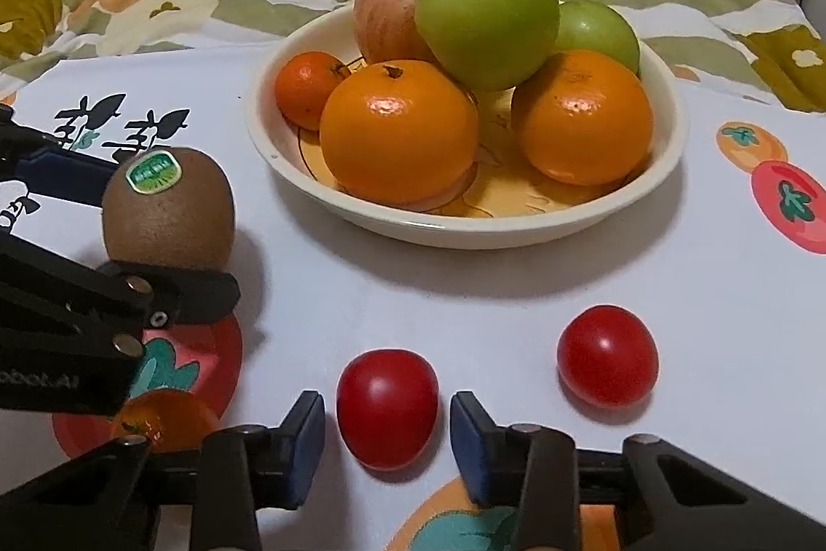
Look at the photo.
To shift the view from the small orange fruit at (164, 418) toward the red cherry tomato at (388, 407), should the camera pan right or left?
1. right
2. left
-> 1. right
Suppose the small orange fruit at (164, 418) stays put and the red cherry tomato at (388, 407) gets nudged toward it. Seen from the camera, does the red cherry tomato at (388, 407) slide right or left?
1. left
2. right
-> 1. left
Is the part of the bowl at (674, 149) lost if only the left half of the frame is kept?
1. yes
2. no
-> 1. yes
